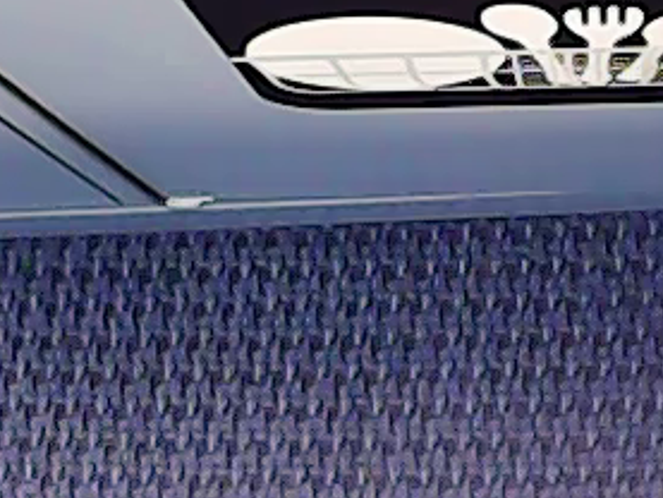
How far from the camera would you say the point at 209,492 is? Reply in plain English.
The point at 209,492 appears at a camera distance of 22.1 inches.
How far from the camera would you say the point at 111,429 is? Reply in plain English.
The point at 111,429 appears at a camera distance of 22.2 inches.
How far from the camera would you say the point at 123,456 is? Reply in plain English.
The point at 123,456 appears at a camera distance of 22.2 inches.
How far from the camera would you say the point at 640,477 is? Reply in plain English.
The point at 640,477 appears at a camera distance of 21.2 inches.
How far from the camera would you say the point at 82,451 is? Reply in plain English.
The point at 82,451 appears at a camera distance of 22.3 inches.
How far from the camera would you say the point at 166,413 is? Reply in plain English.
The point at 166,413 appears at a camera distance of 22.0 inches.
